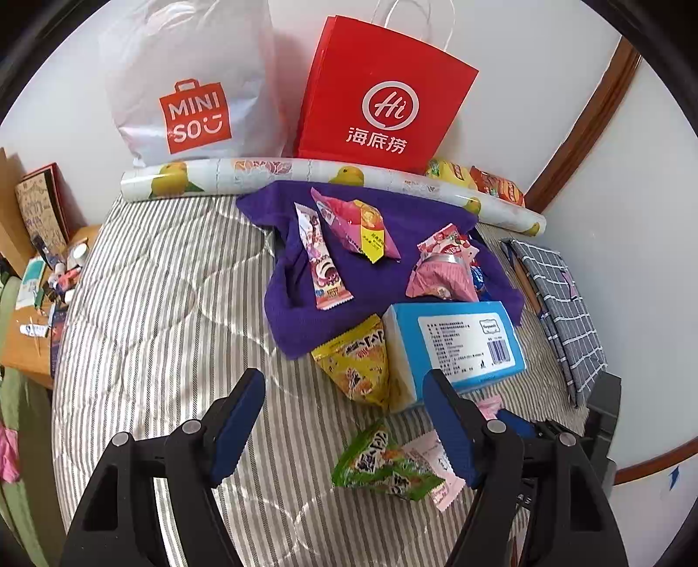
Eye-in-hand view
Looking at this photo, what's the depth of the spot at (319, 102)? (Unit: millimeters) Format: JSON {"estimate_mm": 292}
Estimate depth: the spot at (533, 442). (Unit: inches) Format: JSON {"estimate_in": 2.5}
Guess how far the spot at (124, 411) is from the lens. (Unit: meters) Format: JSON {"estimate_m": 0.164}
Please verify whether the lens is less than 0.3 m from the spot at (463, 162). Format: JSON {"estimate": false}
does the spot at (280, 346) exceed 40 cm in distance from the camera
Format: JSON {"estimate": false}
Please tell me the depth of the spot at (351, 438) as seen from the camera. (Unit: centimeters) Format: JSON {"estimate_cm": 21.4}
